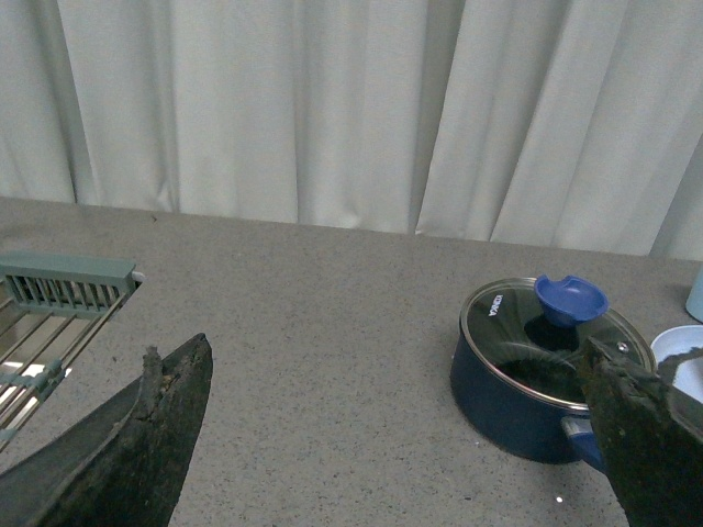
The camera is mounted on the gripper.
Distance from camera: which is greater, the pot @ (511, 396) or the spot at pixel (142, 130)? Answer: spot at pixel (142, 130)
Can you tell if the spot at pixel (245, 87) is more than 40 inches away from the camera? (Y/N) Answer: N
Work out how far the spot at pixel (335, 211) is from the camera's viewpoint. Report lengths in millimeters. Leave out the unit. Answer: 731
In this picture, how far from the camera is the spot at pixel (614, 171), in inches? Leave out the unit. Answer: 25.7
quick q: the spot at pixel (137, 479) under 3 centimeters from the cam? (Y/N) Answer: N
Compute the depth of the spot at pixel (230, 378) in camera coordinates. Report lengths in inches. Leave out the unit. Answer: 17.9
